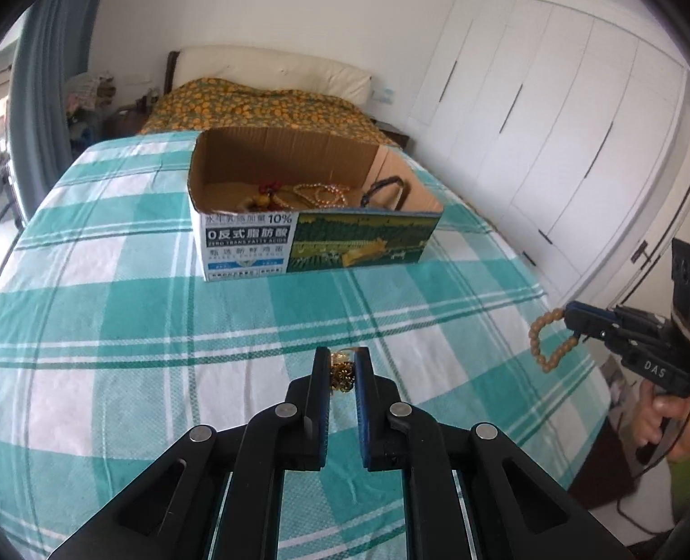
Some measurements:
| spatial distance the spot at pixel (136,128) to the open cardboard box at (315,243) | 216 centimetres |
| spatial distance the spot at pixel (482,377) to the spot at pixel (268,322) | 22 centimetres |
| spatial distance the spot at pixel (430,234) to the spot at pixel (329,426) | 24 centimetres |
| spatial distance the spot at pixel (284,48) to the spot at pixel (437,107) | 143 centimetres |
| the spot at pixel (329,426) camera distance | 19 centimetres |
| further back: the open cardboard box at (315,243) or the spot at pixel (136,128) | the spot at pixel (136,128) |
